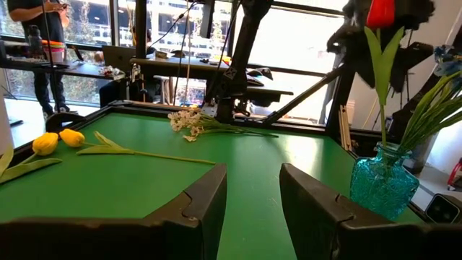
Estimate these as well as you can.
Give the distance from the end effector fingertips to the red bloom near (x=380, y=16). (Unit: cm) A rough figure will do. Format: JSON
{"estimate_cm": 34}

